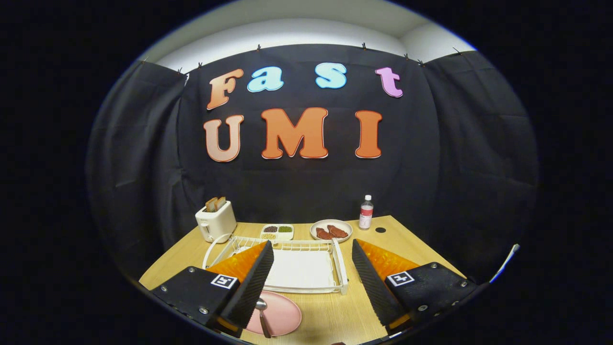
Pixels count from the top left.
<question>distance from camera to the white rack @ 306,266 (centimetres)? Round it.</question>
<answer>That's 43 cm.</answer>
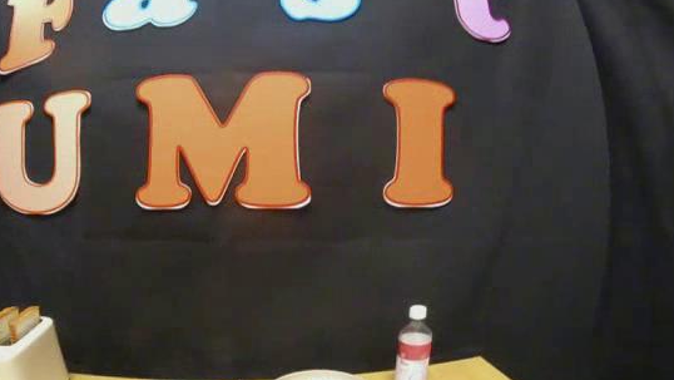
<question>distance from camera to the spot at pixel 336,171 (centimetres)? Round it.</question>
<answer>That's 81 cm.</answer>
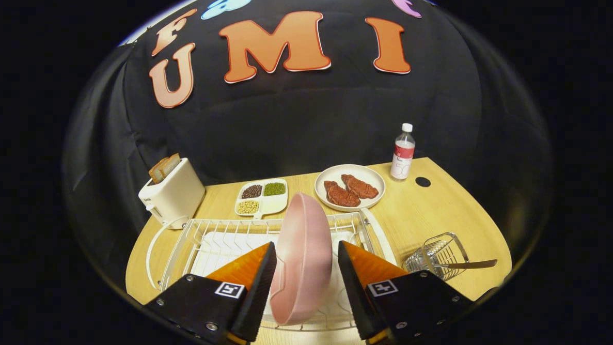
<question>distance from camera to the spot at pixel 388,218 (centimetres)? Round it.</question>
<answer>That's 35 cm.</answer>
